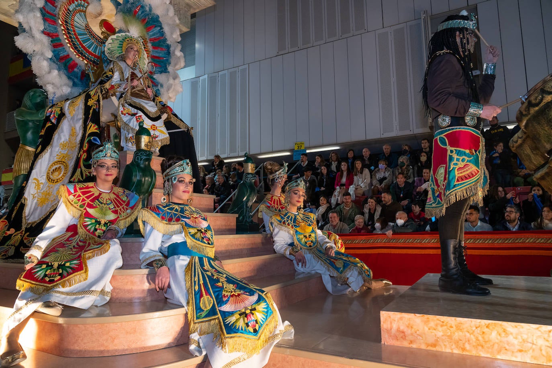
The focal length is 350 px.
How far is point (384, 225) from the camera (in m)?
5.039
